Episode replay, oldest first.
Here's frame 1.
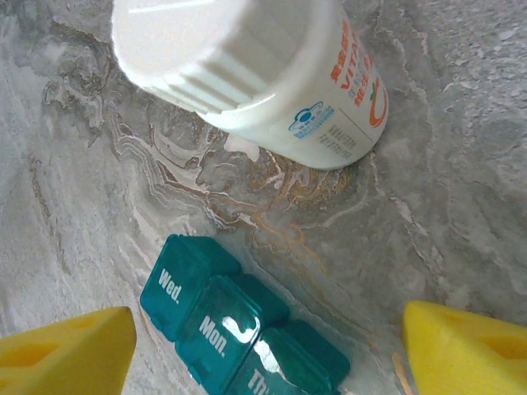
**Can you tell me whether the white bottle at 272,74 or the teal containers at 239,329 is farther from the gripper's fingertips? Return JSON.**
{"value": "white bottle"}

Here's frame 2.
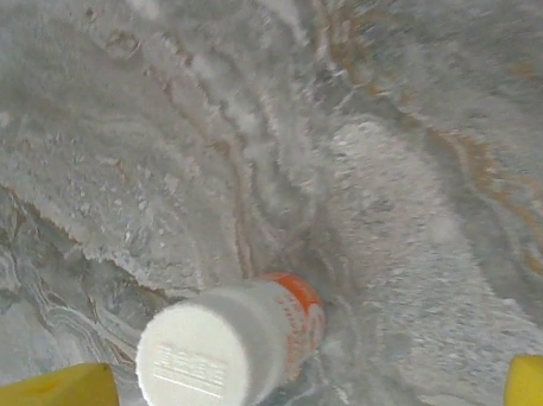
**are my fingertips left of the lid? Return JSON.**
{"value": false}

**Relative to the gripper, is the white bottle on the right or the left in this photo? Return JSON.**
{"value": "left"}

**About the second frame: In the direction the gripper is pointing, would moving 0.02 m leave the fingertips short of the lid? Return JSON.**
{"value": true}

